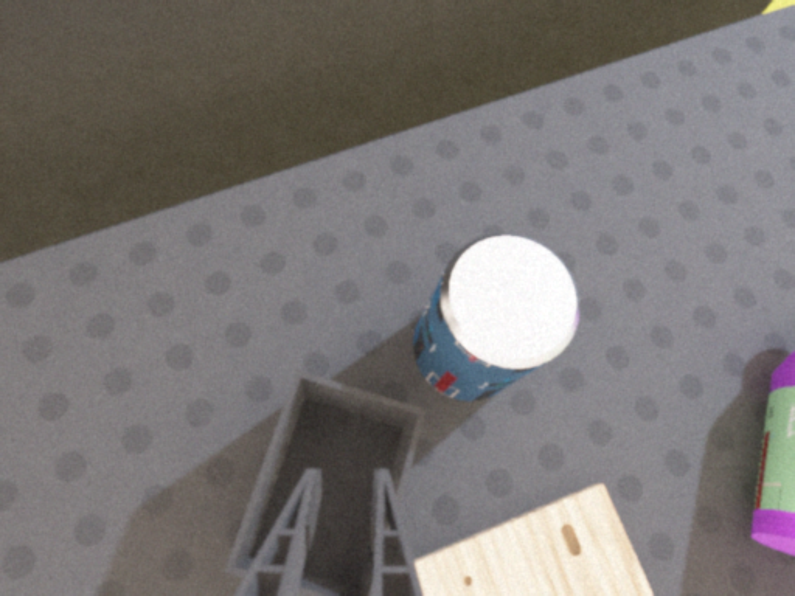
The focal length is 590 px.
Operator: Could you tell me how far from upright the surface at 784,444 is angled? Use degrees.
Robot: about 16°
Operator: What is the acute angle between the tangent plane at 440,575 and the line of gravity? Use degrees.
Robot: about 90°
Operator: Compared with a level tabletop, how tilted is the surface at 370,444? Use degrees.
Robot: about 0°
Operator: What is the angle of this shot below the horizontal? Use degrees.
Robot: about 70°
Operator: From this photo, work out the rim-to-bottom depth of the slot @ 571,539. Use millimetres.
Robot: about 8 mm
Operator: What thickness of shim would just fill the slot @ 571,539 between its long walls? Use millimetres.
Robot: about 9 mm
